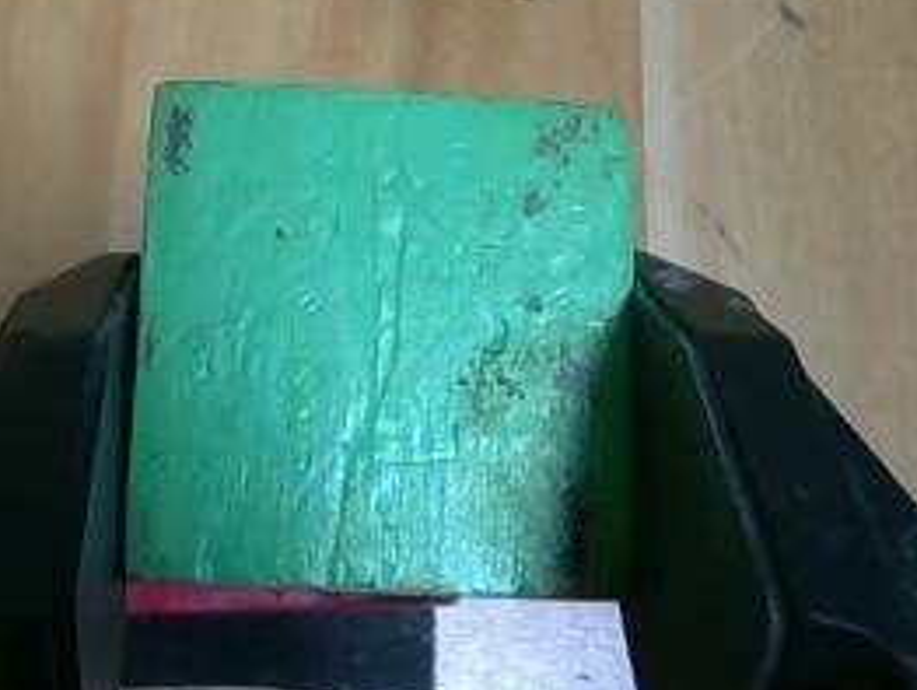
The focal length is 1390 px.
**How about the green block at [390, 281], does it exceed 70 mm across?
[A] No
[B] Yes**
[A]

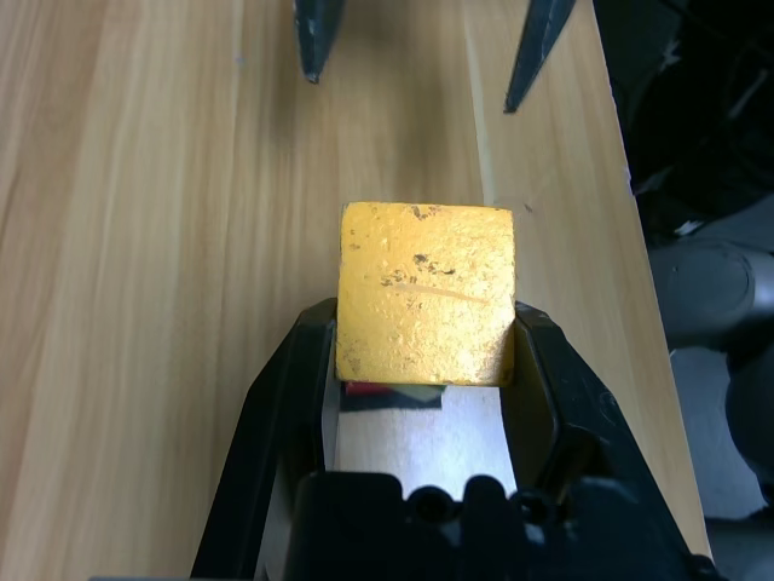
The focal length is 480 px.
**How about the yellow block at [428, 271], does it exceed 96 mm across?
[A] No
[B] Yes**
[A]

